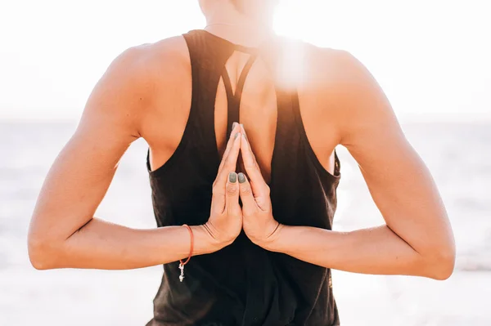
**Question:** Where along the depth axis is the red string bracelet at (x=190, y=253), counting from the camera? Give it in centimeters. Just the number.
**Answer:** 115.4

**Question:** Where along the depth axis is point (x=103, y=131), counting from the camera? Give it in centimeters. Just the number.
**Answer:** 110.0

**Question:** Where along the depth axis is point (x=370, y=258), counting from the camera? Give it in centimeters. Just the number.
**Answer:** 116.6

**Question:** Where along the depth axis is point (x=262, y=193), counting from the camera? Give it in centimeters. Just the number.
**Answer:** 112.9

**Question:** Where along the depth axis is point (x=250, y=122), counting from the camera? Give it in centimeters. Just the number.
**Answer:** 113.8

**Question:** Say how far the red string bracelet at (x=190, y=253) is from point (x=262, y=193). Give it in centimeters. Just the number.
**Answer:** 13.6

